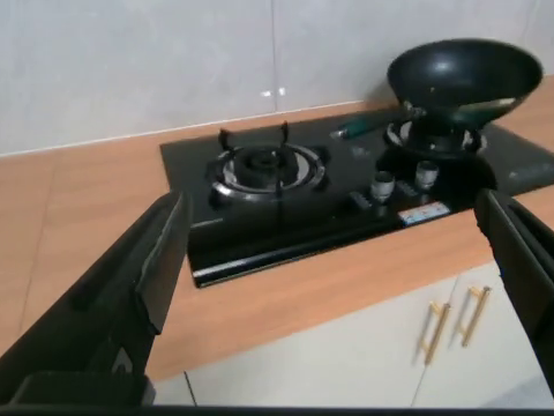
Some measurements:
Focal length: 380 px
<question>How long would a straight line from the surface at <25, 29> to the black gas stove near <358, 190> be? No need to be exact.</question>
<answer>0.61 m</answer>
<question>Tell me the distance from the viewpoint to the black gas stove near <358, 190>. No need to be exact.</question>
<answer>0.65 m</answer>
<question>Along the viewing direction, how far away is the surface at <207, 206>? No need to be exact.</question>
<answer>0.61 m</answer>
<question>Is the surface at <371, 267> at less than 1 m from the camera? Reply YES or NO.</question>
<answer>YES</answer>
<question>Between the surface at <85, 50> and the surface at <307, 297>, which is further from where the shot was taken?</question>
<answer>the surface at <85, 50></answer>
